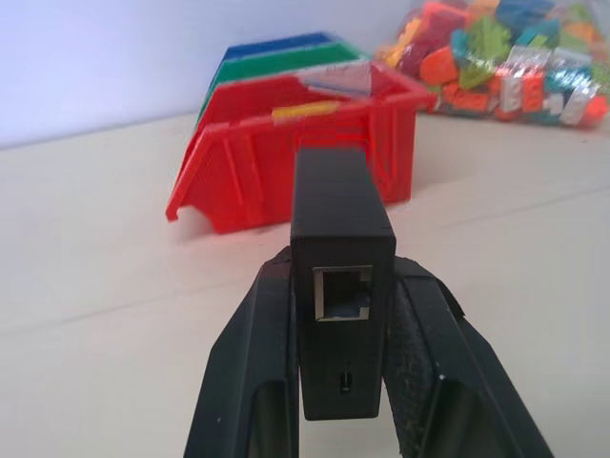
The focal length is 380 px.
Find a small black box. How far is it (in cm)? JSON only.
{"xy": [341, 234], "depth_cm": 7.0}
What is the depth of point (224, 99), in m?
0.35
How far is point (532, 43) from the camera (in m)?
0.37
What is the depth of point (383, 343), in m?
0.08
